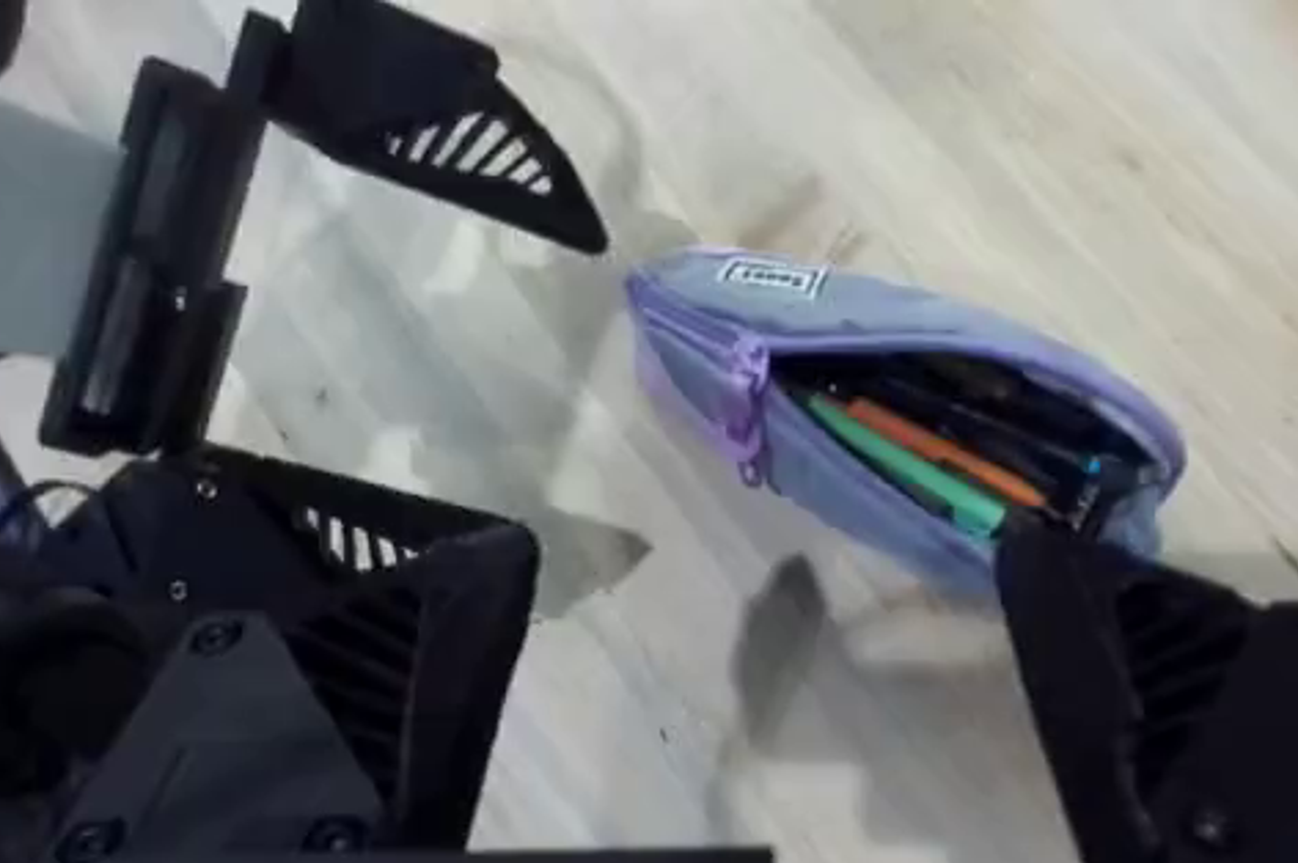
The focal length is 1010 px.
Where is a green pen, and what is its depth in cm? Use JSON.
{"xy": [977, 509], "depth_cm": 37.0}
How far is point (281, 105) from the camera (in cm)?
28.7
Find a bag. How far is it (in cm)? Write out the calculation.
Location: (798, 355)
Endpoints: (628, 278), (1157, 543)
Apparent span = sqrt((1157 - 628)^2 + (543 - 278)^2) = 592 px
Real span: about 21.4 cm
Depth = focal length * real span / apparent span = 1010 * 21.4 / 592 = 36.5 cm
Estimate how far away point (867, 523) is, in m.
0.336
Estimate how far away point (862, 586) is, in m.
0.419
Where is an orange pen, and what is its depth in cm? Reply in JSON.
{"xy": [903, 430], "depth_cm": 38.3}
